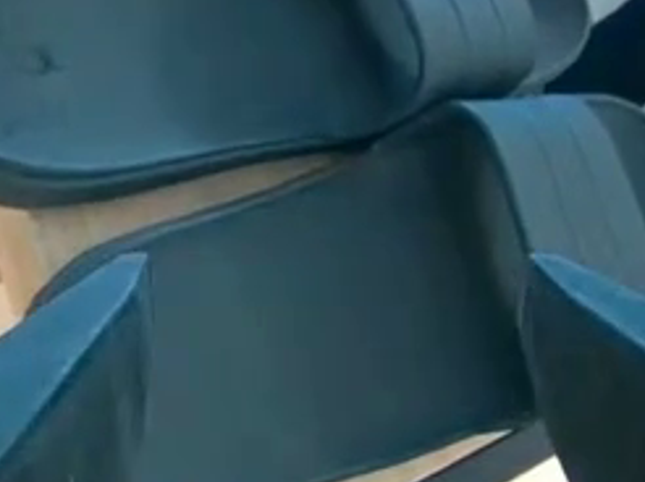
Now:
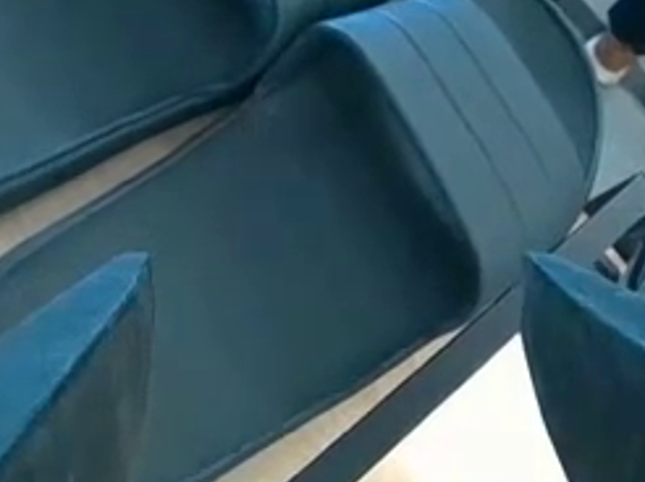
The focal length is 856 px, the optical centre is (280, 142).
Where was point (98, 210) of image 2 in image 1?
[201, 222]
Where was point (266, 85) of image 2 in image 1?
[384, 144]
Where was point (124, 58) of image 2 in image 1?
[258, 83]
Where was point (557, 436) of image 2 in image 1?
on the gripper
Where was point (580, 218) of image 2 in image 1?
out of view
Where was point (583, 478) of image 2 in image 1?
on the gripper
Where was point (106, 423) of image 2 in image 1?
on the gripper
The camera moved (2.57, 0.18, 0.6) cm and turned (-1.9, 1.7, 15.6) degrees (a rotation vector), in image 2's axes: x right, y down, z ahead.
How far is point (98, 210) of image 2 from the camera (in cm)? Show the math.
In image 1: (201, 222)
Lens distortion: small
Corrected for the turn = (201, 222) rotated by (1.9, -1.7, -15.6) degrees = (197, 216)
Parallax in x = 197 - 98 = 99 px
Pixels from centre = 197 - 280 = -83 px
Depth = (focal length * move right - pixels from centre * move ahead) / parallax = (856 * 2.57 - (-83) * 0.6) / 99 = (2199.92 - (-49.8)) / 99 = 2249.72 / 99 = 22.7 cm
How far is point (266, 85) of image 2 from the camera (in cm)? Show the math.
In image 1: (384, 144)
Lens distortion: small
Corrected for the turn = (384, 144) rotated by (1.9, -1.7, -15.6) degrees = (352, 91)
Parallax in x = 352 - 266 = 86 px
Pixels from centre = 352 - 280 = 72 px
Depth = (focal length * move right - pixels from centre * move ahead) / parallax = (856 * 2.57 - 72 * 0.6) / 86 = (2199.92 - 43.2) / 86 = 2156.72 / 86 = 25.1 cm
